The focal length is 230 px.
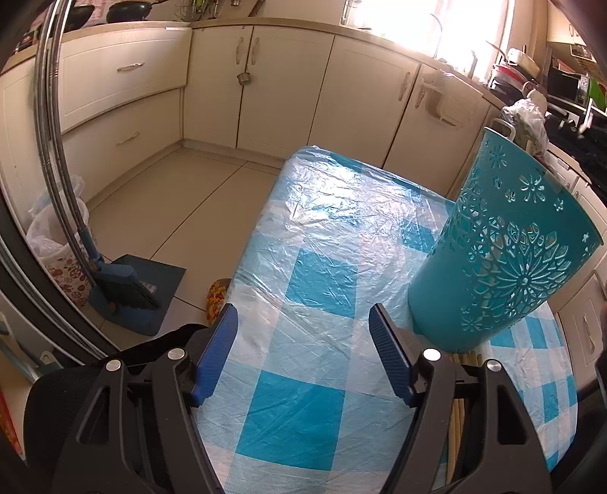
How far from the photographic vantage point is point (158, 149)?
1.001m

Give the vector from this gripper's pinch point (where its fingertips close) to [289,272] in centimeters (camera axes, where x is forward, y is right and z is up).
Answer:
(5.9, -1.0, 1.4)

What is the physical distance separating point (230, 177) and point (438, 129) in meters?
1.003

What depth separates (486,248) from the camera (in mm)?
110

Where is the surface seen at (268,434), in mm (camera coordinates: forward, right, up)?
(101, -19, -107)

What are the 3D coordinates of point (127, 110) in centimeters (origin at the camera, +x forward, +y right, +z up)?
(64.7, -73.4, 57.0)

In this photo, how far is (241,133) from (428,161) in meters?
0.935

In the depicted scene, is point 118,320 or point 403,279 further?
point 118,320

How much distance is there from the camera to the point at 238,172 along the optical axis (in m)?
1.104

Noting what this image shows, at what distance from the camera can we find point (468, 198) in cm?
12.8

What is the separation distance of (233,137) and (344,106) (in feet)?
1.936

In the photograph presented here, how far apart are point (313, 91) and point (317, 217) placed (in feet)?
2.927

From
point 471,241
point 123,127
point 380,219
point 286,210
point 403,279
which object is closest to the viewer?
point 471,241

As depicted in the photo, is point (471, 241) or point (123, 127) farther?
point (123, 127)

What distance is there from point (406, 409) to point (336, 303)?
10.1 centimetres

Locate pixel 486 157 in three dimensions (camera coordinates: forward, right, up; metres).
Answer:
(0.105, 0.117, 0.056)

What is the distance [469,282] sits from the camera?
125 millimetres

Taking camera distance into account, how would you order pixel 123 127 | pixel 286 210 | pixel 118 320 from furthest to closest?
1. pixel 123 127
2. pixel 118 320
3. pixel 286 210

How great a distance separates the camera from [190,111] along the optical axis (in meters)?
1.017

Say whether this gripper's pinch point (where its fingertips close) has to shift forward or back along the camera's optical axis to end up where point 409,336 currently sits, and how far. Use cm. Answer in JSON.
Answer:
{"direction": "back", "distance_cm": 4.3}

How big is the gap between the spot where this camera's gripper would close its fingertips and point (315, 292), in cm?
5.2

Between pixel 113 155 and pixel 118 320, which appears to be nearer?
pixel 118 320

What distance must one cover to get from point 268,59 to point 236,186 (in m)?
0.623

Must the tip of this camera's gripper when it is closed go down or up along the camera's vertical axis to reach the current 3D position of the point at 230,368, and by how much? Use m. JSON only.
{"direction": "down", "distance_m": 0.040}

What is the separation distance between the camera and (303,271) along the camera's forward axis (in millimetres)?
193

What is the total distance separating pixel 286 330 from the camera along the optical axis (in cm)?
15.3

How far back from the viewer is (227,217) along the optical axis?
2.830ft
